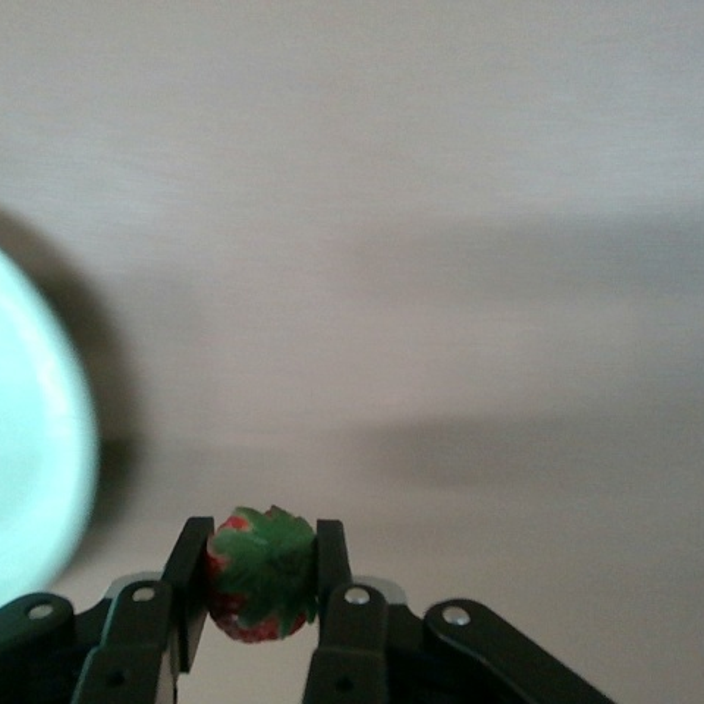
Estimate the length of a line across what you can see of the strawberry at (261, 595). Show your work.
Real size ≈ 3.0 cm
Edge pixels: (261, 511), (261, 641)
Apparent size = 641 - 511 = 130 px
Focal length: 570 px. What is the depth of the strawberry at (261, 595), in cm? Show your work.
Depth = focal length · real size / apparent size = 570 · 3.0 / 130 = 13.2 cm
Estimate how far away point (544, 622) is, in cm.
25.8
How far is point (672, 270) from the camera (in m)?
0.221
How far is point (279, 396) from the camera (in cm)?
24.6
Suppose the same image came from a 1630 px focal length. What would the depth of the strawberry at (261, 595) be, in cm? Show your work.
Depth = focal length · real size / apparent size = 1630 · 3.0 / 130 = 37.6 cm
